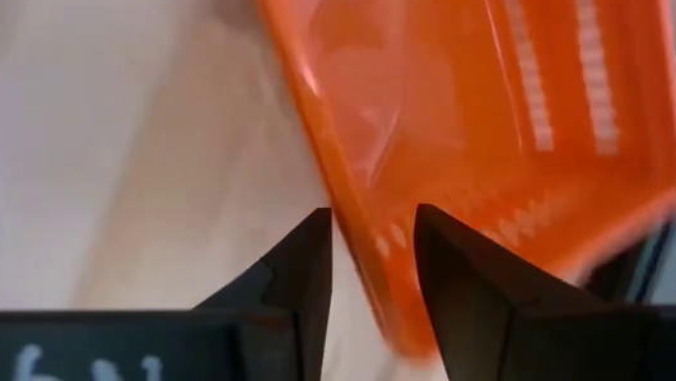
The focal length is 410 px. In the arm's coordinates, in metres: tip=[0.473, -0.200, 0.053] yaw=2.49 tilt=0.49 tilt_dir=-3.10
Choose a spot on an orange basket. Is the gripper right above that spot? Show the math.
Orange basket: pixel (471, 35)
Spot straight below the gripper: (369, 223)
Gap right in the picture ≈ 0.074 m
Gap up in the picture ≈ 0.066 m
Picture right, in the arm's axes = (cos(yaw), sin(yaw)) = (cos(2.49), sin(2.49)) = (-0.795, 0.606)
Picture up, in the arm's axes = (-sin(yaw), cos(yaw)) = (-0.606, -0.795)
Move = gap right * picture right + gap up * picture up = 0.074 * (-0.795, 0.606) + 0.066 * (-0.606, -0.795) = (-0.099, -0.008) m
Target = tip + move = (0.473, -0.200) + (-0.099, -0.008) = (0.374, -0.208) m
Distance to move = sqrt((-0.099)^2 + (-0.008)^2) = 0.099 m
Lined up (within 0.02 m)? 0.099 >= 0.02, so no
